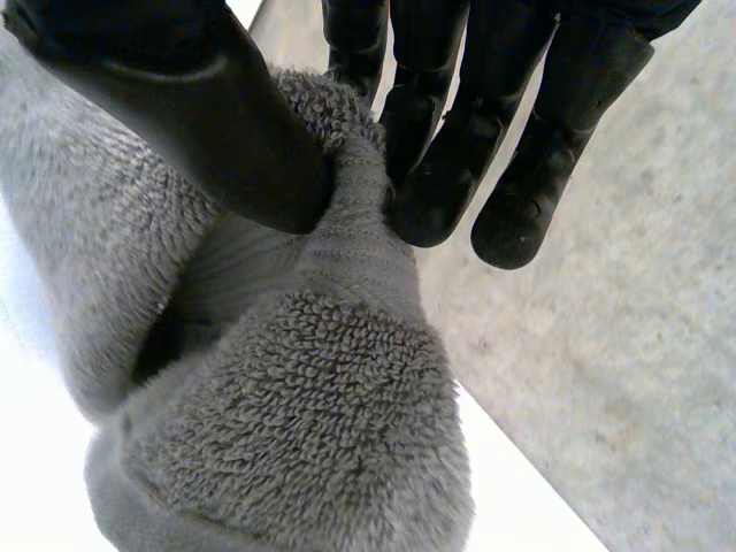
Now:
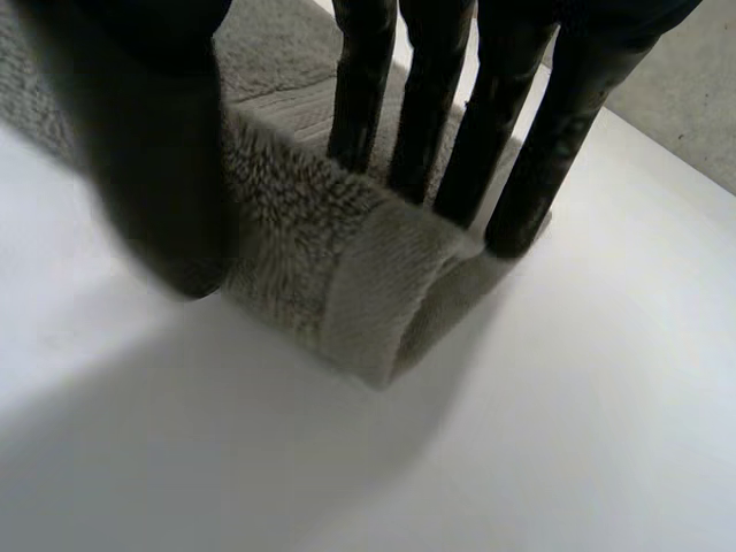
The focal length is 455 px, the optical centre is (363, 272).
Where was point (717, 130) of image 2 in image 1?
[570, 468]
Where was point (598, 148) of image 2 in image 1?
[476, 480]
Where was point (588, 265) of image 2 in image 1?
out of view
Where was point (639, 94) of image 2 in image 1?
[521, 425]
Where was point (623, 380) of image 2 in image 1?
out of view
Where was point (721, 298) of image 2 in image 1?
out of view
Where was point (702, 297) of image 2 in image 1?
out of view
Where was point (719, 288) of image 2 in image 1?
out of view
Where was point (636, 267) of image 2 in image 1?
out of view
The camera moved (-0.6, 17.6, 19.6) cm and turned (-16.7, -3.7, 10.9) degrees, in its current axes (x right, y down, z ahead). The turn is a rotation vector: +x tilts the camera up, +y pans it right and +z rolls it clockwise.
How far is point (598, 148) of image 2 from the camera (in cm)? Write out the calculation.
Match in image 1: (476, 480)
Lens distortion: small
With the camera's turn undone = (476, 480) rotated by (16.7, 3.7, -10.9) degrees = (521, 312)
Shift in y = 312 - 148 = 164 px
Pixels from centre = 312 - 272 = 40 px
Depth = (focal length * move down - pixels from centre * move ahead) / shift = (455 * 17.6 - 40 * 19.6) / 164 = (8008 - 784) / 164 = 7224 / 164 = 44.0 cm
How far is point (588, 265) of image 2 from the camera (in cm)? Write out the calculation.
Match in image 1: out of view, so can't triangulate
Estimated depth ≈ 30.7 cm
